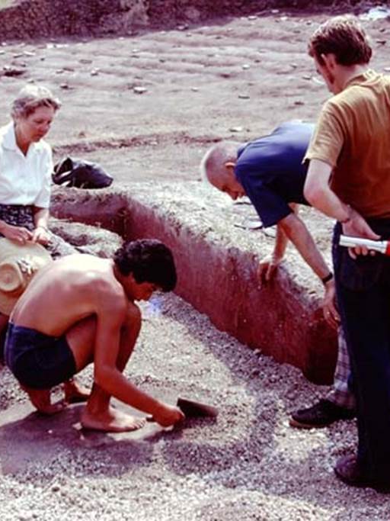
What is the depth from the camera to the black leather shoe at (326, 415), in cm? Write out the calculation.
Edges: (292, 426), (352, 408)
Actual size across the line of sight ≈ 26.5 cm
Size in pixels = sqrt((352 - 292)^2 + (426 - 408)^2) = 63 px
Focal length ≈ 970 px
Depth = focal length * actual size / size in pixels = 970 * 26.5 / 63 = 408.0 cm
